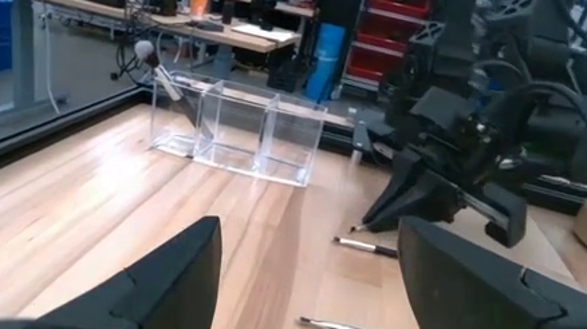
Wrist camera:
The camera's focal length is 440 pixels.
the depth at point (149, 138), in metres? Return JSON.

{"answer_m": 0.496}

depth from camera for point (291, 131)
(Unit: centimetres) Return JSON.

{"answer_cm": 45.4}

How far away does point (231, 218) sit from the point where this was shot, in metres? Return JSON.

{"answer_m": 0.378}

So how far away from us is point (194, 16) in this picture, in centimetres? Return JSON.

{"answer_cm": 198.4}

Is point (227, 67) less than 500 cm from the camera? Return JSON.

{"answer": true}

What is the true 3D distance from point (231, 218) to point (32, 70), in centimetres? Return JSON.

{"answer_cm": 269.3}

